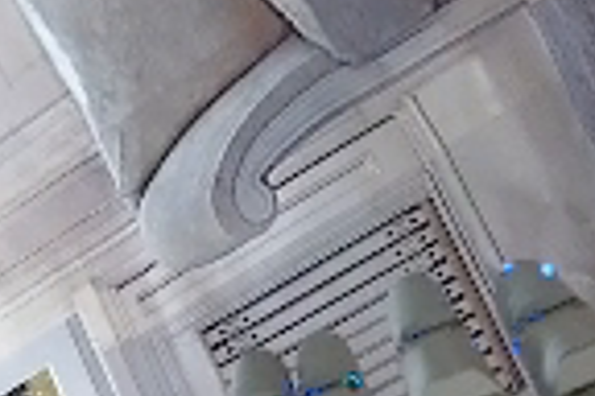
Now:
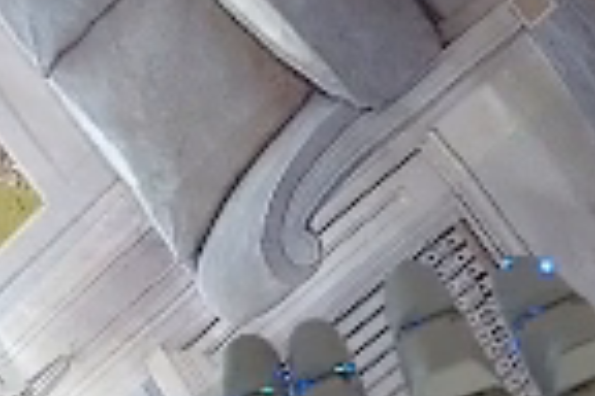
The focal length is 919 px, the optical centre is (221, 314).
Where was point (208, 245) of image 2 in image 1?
[156, 182]
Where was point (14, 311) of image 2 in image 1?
out of view
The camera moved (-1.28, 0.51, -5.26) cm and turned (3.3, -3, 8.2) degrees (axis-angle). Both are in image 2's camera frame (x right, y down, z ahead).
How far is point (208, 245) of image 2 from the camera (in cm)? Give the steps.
Match in image 1: (156, 182)
Lens distortion: small, but non-square pixels can throw off triangulation
Depth: about 73.1 cm
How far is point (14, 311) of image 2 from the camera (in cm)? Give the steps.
Match in image 1: out of view, so can't triangulate
Depth: about 79.3 cm
